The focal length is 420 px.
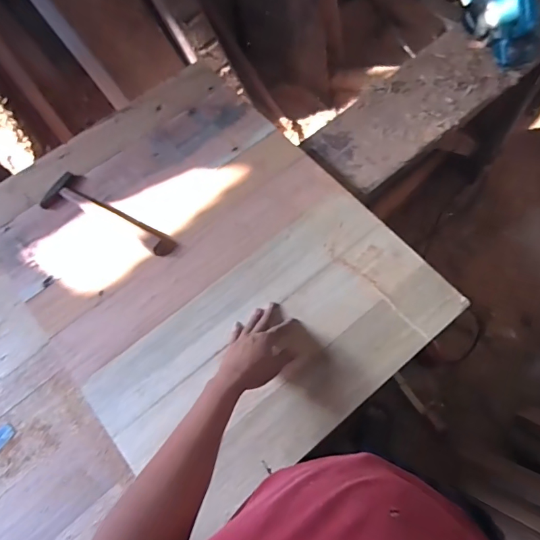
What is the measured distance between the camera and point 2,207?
880 mm

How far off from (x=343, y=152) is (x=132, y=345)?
23.57 inches

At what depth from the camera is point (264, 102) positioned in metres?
1.368

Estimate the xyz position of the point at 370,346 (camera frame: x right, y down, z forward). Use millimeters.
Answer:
(173, 132, 722)

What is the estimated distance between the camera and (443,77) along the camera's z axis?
978 millimetres

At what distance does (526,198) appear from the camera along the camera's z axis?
5.399 ft

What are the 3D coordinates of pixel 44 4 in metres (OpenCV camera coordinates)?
(-0.554, -0.654, 1.029)

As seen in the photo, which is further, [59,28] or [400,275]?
[59,28]

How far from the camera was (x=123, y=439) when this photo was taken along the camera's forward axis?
2.286ft

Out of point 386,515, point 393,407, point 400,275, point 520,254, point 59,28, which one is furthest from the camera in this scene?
point 520,254

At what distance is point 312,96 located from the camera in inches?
62.04

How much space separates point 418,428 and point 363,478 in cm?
104.6

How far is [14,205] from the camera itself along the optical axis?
87.2cm

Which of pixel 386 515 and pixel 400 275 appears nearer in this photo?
pixel 386 515

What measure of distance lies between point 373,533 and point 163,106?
905mm

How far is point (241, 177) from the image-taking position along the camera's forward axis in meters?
0.857

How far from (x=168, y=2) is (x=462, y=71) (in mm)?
760

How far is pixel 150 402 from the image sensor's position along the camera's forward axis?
71.1 cm

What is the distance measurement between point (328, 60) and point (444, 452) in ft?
4.564

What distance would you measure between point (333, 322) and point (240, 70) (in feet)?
2.998

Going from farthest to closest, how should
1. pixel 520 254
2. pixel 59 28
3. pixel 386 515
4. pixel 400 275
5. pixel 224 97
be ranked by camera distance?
1. pixel 520 254
2. pixel 59 28
3. pixel 224 97
4. pixel 400 275
5. pixel 386 515

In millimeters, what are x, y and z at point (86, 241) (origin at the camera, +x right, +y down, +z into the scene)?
(-355, -54, 810)

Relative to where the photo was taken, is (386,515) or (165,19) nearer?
(386,515)
